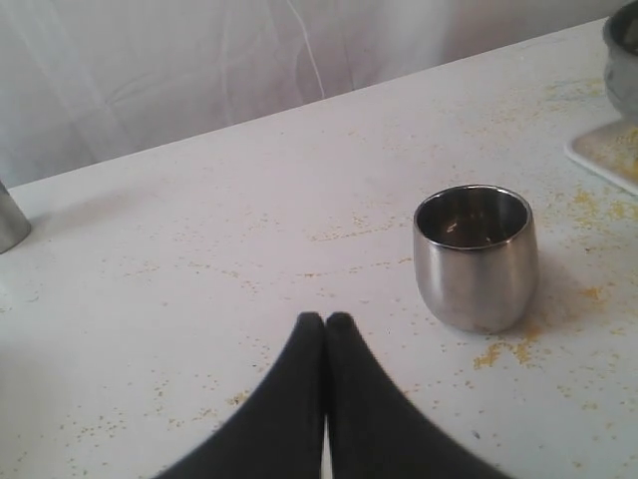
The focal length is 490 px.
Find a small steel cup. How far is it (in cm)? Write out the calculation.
Location: (475, 235)
Edge pixels: (476, 186), (476, 331)
Size in pixels = 331 - 186 = 145 px
Physical size ~ 9.1 cm
Distance = focal length * physical size / size in pixels = 490 * 9.1 / 145 = 30.8 cm
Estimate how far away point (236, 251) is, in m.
0.446
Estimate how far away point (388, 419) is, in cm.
7.3
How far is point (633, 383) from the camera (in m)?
0.265
